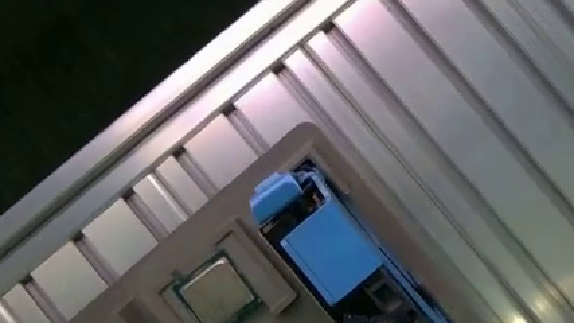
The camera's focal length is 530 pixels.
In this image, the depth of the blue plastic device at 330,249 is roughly 16 centimeters.
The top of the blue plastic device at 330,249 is 16 centimeters above the table.
